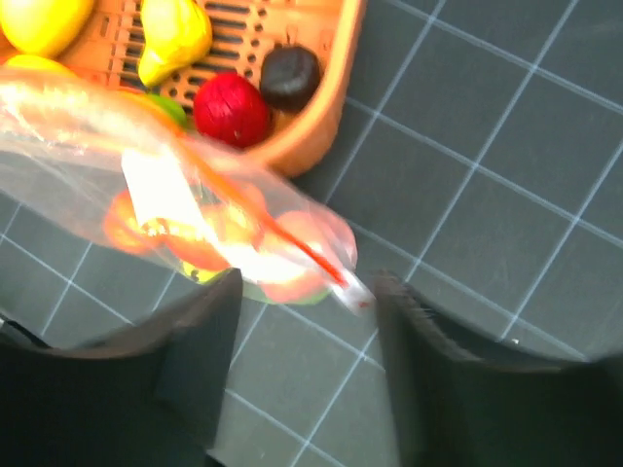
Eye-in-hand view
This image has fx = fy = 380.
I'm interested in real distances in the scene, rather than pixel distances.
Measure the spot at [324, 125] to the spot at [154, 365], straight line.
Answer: Roughly 0.227 m in a straight line.
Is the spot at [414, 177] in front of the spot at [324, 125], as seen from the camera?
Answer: No
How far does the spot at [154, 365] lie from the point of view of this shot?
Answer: Its depth is about 0.069 m.
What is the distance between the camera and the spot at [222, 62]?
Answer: Its depth is about 0.385 m.
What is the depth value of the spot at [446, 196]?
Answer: 0.370 m from the camera.
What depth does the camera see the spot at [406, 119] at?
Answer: Roughly 0.377 m.
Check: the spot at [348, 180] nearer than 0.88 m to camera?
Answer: Yes
